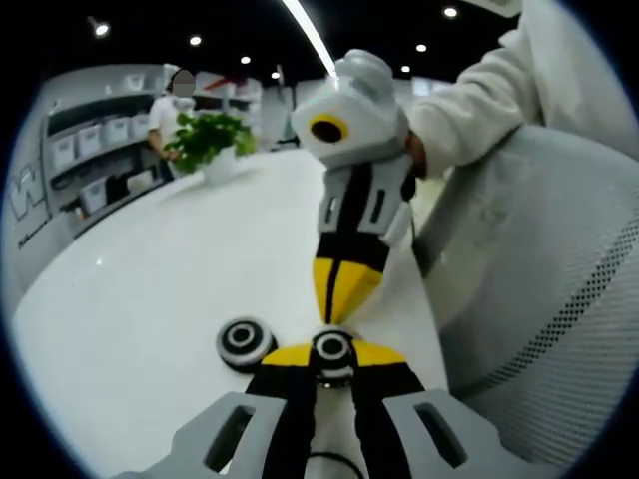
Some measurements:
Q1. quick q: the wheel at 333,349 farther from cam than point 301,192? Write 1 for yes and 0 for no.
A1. 0

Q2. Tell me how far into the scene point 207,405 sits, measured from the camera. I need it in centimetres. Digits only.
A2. 9.5

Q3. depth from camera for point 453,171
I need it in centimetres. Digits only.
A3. 22.6

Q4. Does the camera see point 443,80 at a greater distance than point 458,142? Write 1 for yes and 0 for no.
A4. 1

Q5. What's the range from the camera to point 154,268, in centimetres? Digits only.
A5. 23.3

